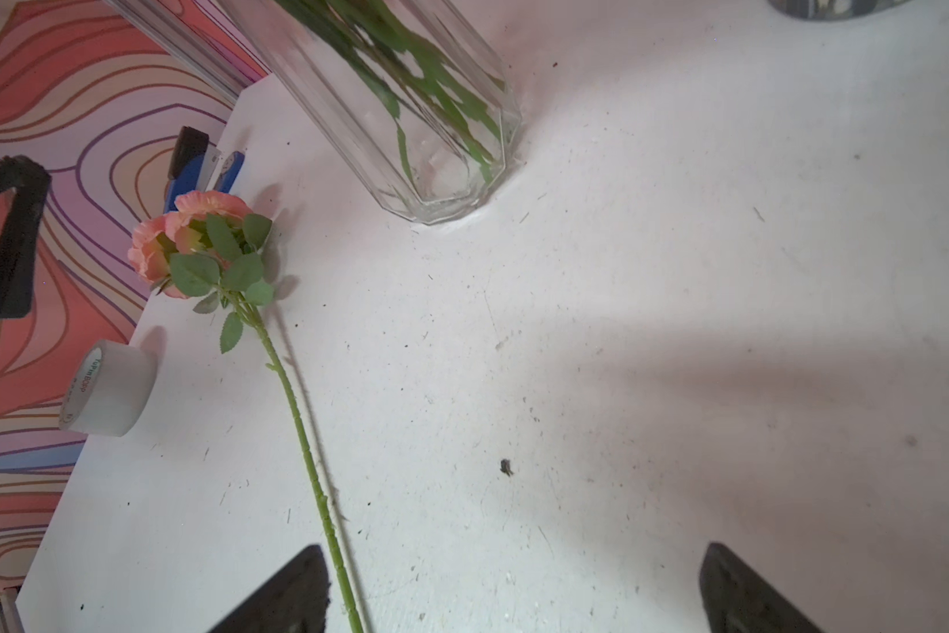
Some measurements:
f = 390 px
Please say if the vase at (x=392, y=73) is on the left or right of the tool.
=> left
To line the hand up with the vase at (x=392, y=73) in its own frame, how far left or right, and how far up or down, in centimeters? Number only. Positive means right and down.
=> (-6.5, -11.5)
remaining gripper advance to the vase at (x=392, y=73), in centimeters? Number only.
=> 16.8
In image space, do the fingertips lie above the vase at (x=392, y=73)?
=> no
